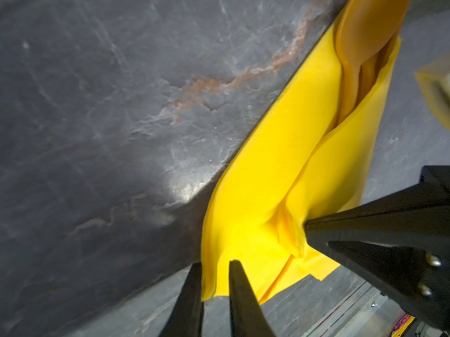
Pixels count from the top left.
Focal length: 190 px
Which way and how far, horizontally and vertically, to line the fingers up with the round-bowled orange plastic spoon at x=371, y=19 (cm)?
9.1 cm right / 10.9 cm up
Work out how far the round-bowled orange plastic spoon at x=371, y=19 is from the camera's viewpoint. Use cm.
roughly 10.7 cm
